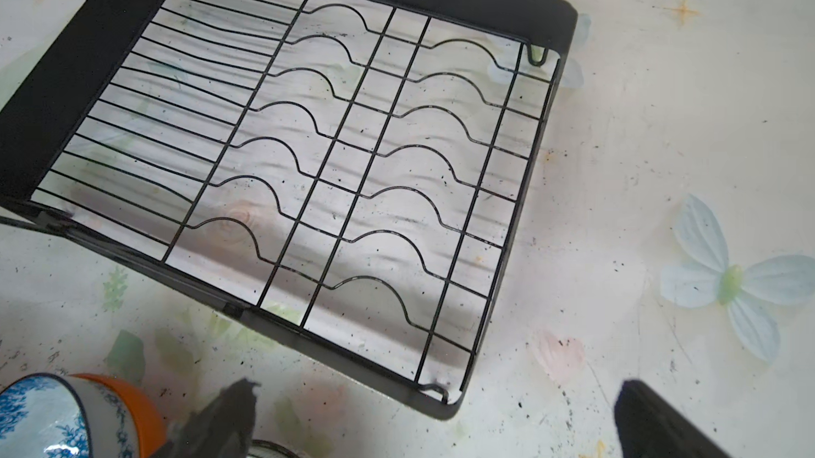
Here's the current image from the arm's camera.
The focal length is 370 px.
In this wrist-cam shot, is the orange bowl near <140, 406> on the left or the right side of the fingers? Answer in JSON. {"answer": "left"}
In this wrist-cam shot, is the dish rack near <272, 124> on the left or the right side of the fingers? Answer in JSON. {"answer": "left"}
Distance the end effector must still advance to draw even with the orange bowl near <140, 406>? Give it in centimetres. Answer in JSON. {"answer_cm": 9.4}
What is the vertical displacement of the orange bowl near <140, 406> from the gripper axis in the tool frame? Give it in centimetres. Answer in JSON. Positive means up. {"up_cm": -13.3}
